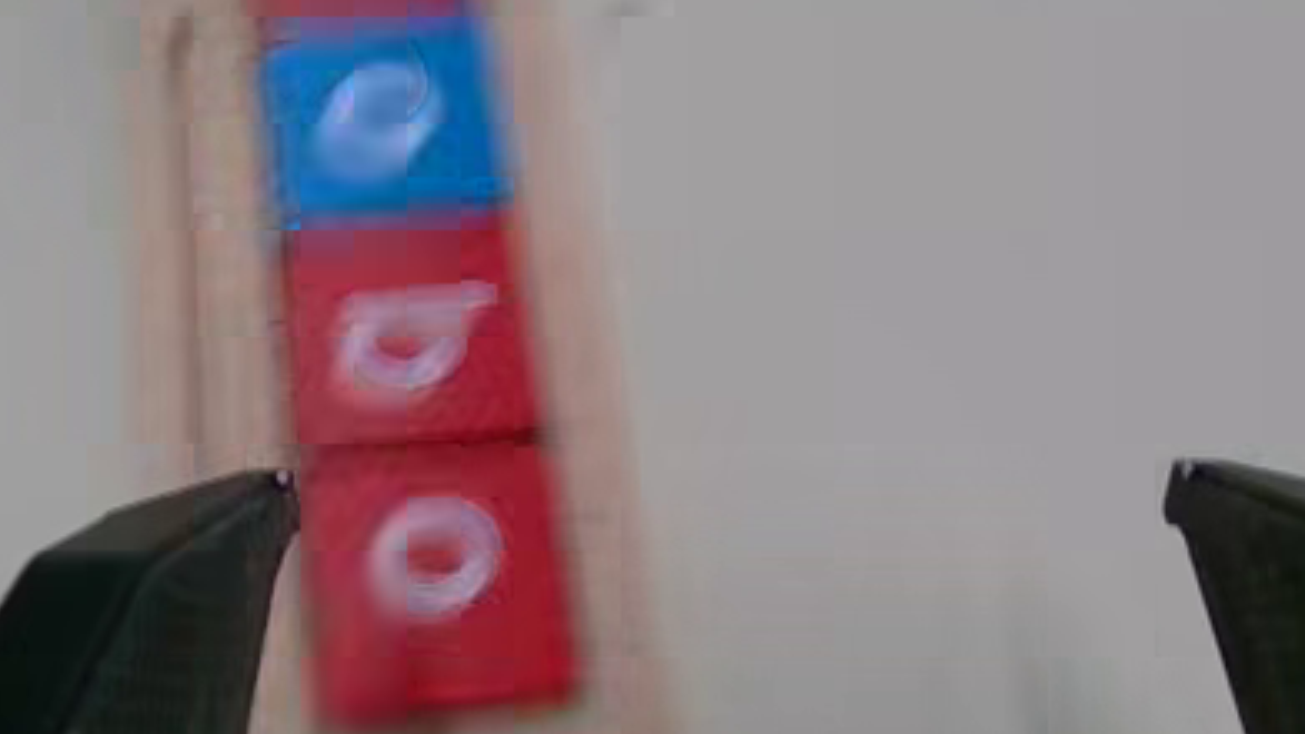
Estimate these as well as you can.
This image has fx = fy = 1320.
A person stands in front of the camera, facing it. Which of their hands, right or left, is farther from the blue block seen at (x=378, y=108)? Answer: Left
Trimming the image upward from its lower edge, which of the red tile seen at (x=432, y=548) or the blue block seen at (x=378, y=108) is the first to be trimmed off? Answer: The red tile
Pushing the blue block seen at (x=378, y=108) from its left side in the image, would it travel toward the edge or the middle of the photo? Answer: The middle
